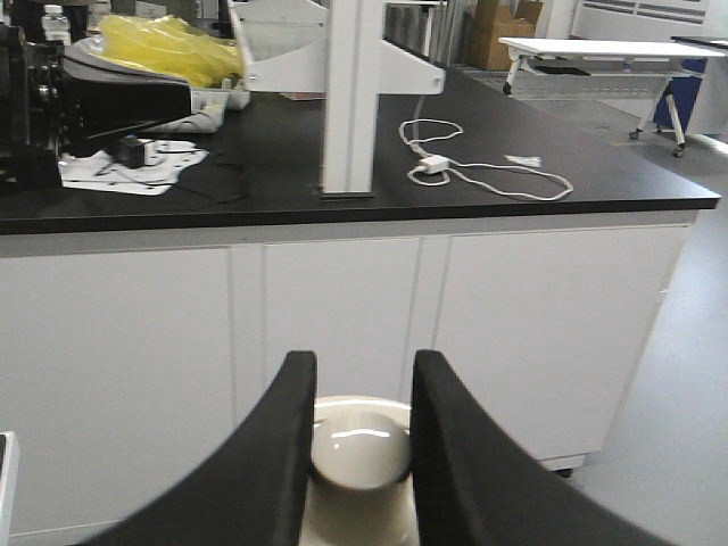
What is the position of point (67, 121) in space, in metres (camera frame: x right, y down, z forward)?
(-0.164, -0.073, 0.314)

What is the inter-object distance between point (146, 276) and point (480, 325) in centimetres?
61.2

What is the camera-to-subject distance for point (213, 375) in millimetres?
1015

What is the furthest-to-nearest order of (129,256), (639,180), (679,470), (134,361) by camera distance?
(679,470), (639,180), (134,361), (129,256)

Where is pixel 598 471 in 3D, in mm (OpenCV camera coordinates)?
(609, 569, 1477)

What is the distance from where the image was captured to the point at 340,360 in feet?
3.462

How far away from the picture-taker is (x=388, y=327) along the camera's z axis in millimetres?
1043

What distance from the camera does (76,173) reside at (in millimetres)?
1020

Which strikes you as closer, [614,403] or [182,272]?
[182,272]

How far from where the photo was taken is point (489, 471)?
0.074 m

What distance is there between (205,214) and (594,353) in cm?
84.1

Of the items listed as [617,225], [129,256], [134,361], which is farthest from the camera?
[617,225]

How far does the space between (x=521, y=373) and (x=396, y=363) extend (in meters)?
0.280

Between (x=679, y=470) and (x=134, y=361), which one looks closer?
(x=134, y=361)

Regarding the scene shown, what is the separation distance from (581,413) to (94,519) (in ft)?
3.406

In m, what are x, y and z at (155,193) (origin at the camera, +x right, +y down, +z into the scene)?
(-0.350, -0.099, 0.945)

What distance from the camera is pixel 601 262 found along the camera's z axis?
1.082 meters

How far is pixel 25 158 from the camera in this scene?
30.2 centimetres

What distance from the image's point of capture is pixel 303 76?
3.183 feet

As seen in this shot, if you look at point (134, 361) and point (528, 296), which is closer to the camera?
point (134, 361)

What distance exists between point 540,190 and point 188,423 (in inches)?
31.14

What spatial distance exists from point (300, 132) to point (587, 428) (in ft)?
3.181

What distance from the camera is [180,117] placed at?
1.176ft
